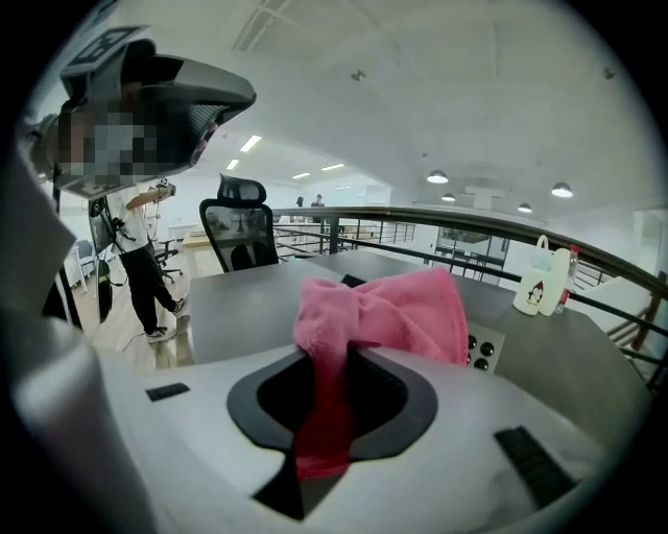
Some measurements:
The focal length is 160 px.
depth to pixel (339, 123)	8 ft
depth of pixel (466, 173)	13 ft
pixel (460, 250)-pixel (201, 212) closer to camera	Pixel (201, 212)
depth reading for pixel (420, 203)	20 ft
Euclidean pixel (385, 267)–pixel (420, 203)	23 ft
pixel (385, 267) camera range	2 ft
pixel (360, 128) depth estimate	9 ft
